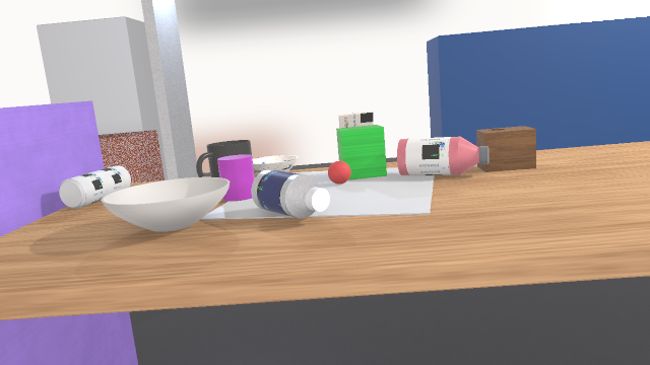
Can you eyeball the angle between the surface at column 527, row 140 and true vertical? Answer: 0 deg
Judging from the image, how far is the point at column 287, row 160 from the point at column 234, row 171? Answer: 19.4 cm
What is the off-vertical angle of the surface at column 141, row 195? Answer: 38 deg
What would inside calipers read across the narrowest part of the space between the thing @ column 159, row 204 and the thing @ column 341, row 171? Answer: 20.1 cm
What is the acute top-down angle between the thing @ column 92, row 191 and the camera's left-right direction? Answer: 75 deg
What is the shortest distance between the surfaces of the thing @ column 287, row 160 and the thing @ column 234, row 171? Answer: 11.3 cm
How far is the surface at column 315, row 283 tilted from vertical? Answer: 0 deg
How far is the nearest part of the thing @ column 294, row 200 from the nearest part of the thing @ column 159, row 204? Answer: 3.1 cm
